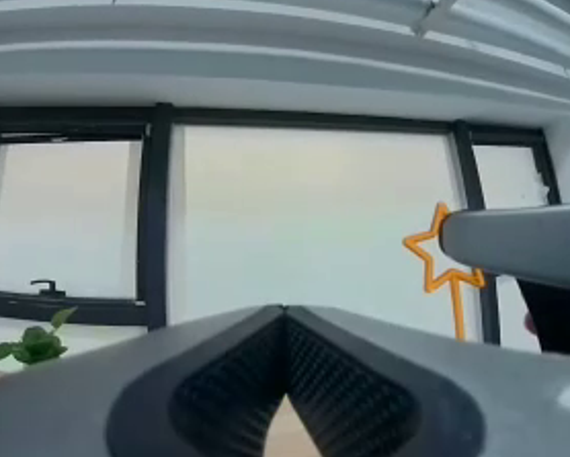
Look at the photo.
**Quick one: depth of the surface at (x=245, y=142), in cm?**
138.4

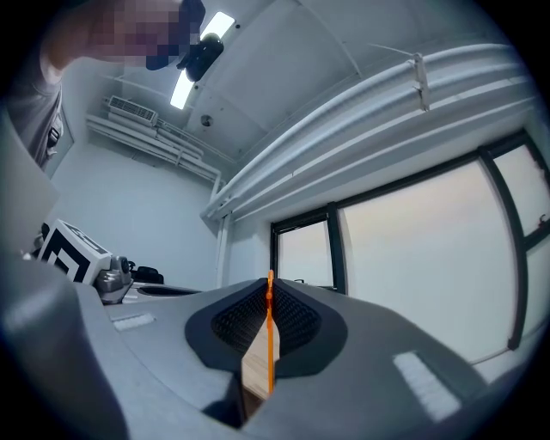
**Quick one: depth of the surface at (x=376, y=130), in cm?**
71.3

